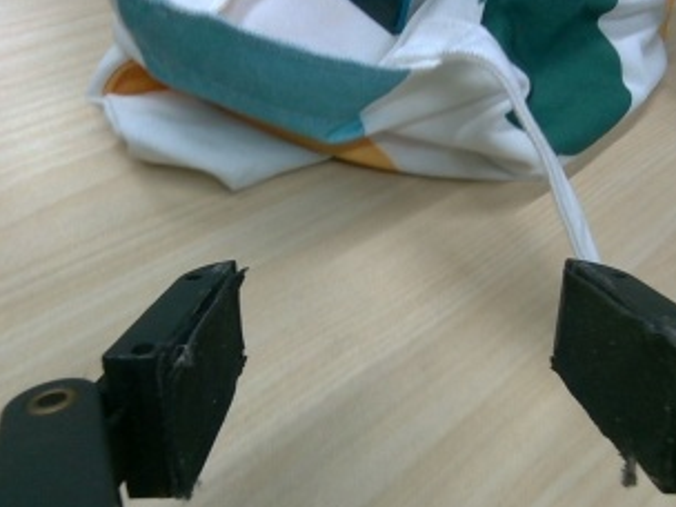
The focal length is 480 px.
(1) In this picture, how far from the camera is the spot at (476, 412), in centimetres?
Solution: about 14.5 cm
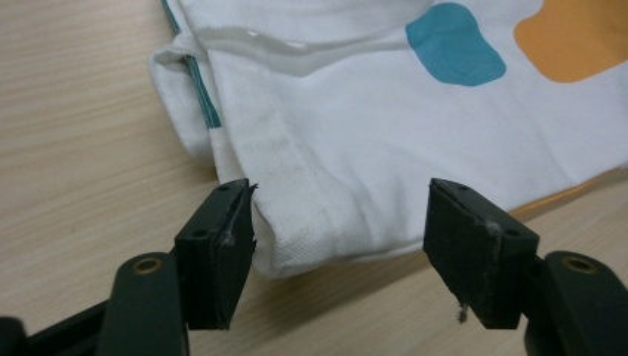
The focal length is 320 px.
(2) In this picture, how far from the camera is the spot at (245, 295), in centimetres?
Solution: about 12.6 cm
